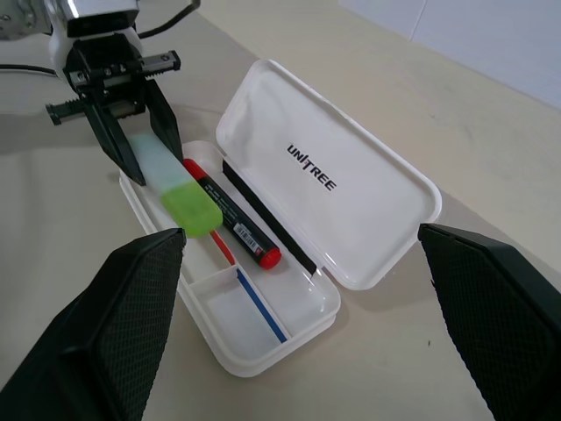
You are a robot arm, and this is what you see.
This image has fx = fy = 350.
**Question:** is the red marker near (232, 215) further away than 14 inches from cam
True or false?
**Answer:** false

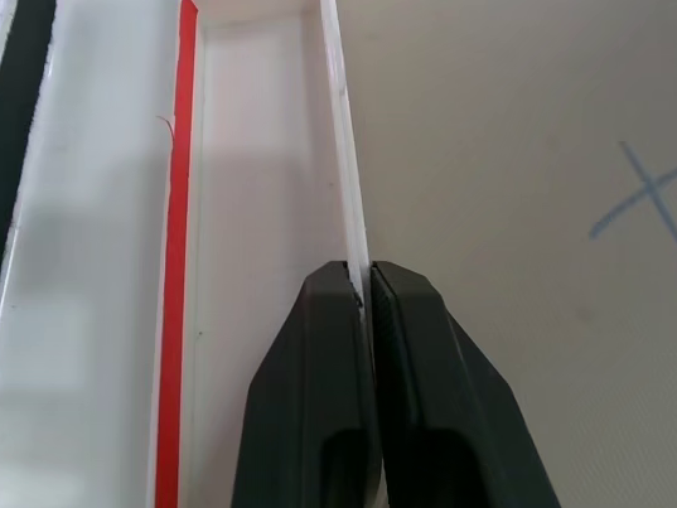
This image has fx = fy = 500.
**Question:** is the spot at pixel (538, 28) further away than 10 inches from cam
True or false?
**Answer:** false

